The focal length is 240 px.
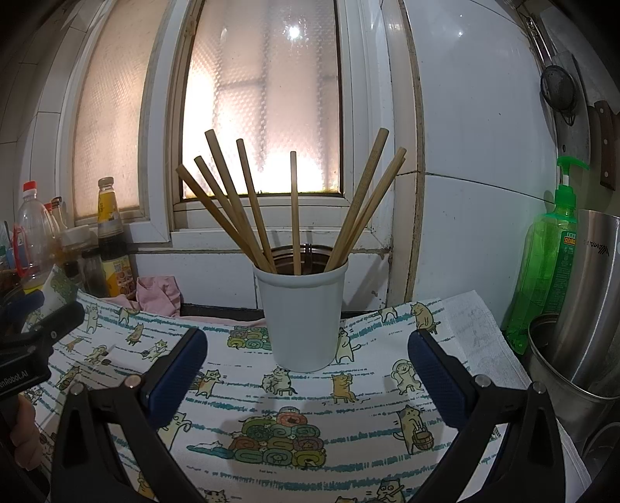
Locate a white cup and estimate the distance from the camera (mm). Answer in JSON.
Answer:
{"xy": [304, 313], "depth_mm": 196}

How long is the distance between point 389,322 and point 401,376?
64 mm

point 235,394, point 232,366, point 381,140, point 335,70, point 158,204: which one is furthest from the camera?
point 335,70

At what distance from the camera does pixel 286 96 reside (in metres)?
0.384

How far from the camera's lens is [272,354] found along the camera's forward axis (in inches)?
10.06

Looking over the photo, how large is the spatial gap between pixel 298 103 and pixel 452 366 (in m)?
0.472

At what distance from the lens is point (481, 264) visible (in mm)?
234

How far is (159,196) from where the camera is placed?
32.6 centimetres

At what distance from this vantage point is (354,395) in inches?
7.60

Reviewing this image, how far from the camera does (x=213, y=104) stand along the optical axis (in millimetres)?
376

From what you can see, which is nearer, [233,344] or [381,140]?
[381,140]

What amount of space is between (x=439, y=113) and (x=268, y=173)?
0.303m

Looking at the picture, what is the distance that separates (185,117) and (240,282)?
0.363 m

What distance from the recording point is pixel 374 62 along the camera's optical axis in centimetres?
25.4

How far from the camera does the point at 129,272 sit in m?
0.340

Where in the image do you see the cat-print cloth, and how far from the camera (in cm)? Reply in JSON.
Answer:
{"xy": [360, 418], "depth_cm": 16.6}

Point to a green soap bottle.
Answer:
(550, 263)

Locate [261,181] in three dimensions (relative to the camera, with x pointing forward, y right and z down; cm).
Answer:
(40.9, -8.5, -14.4)

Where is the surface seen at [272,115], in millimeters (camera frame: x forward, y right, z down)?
(388, -69, -277)

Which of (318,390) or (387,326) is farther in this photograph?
(387,326)
